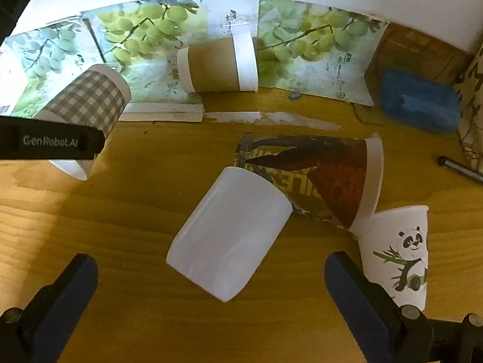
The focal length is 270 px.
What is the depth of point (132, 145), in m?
0.28
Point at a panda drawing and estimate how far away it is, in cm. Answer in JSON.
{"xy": [410, 257], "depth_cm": 15.4}
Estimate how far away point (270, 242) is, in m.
0.20
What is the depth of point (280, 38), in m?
0.28
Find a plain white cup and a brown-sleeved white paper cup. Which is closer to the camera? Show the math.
Plain white cup: at (228, 234), depth ≈ 18.2 cm
Brown-sleeved white paper cup: at (224, 64), depth ≈ 25.9 cm
Depths: 18.2 < 25.9
Answer: plain white cup
